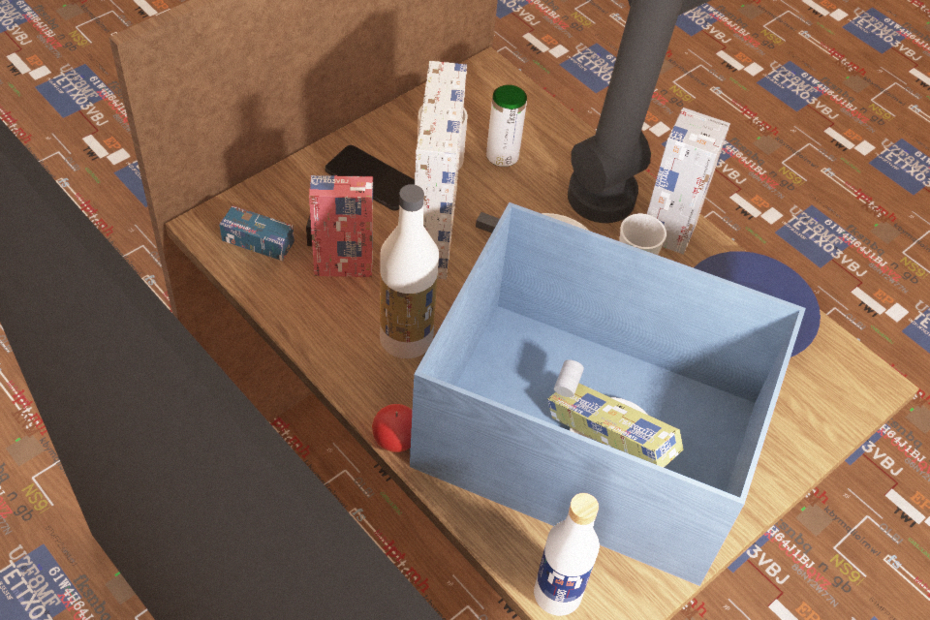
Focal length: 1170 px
Say how far the can @ column 506, row 125 is from point column 394, row 170. (Unit: cm)
Answer: approx 19 cm
Measure the straight-line distance from the bottle @ column 408, row 281 to point column 284, row 404. (Unit: cm)
Answer: ~96 cm
Depth estimate for the can @ column 506, row 125, please. (Unit: cm)
Answer: Around 181 cm.
How far does the camera sit from the box @ column 617, row 425, in cm?
Answer: Around 149 cm.
